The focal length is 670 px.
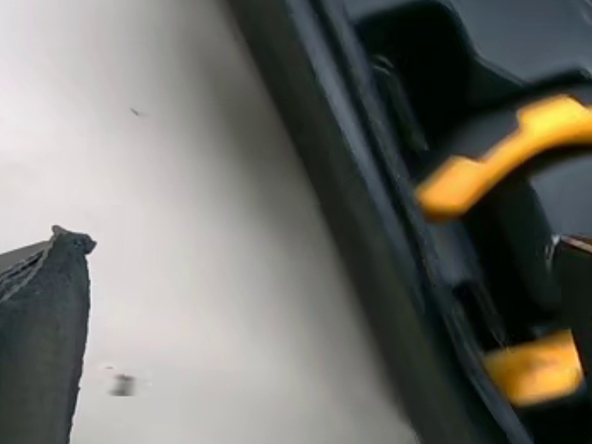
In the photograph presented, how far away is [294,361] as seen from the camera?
12.9cm

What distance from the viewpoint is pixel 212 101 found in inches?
5.10

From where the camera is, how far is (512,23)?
129 millimetres

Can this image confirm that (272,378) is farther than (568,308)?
Yes

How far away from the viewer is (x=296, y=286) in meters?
0.131

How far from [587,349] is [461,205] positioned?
0.036 meters

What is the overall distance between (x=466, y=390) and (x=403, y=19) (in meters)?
0.068

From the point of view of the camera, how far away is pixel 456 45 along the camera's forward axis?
0.126m

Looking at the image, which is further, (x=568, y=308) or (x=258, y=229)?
(x=258, y=229)

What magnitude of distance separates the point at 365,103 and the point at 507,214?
4.2 cm

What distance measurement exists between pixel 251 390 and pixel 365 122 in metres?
0.054

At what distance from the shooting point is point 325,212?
134mm

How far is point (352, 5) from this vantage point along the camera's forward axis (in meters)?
0.118

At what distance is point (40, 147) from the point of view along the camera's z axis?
0.117 m

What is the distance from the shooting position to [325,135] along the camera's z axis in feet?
0.386

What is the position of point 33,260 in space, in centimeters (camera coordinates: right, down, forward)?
(-3.2, 0.5, 8.1)

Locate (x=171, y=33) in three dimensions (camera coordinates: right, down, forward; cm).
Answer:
(-2.4, -3.6, 12.9)

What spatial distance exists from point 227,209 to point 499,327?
5.7cm

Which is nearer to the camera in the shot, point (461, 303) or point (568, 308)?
point (568, 308)

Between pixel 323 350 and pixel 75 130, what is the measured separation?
0.062m

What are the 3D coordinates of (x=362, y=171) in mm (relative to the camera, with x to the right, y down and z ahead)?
(11, -8, 110)
